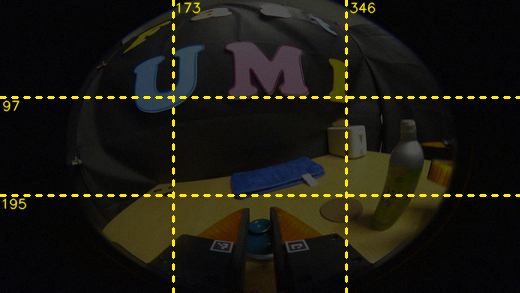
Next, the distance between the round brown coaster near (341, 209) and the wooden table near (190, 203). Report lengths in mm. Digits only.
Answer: 394
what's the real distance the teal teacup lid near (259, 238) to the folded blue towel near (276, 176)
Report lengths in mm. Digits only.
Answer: 317
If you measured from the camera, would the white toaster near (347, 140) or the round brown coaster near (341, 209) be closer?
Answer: round brown coaster
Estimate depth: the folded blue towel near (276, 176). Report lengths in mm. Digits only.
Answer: 406
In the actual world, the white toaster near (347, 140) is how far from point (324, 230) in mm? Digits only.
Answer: 525
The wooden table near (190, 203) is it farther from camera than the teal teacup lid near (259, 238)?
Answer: yes
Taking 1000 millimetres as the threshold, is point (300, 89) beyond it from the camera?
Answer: no
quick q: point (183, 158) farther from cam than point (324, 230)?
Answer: yes
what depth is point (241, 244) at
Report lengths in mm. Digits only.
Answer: 63
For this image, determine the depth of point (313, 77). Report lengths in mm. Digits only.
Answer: 541
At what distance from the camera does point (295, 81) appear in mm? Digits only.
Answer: 520
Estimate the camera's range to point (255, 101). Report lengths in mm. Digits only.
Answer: 502
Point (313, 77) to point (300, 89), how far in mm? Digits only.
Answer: 134
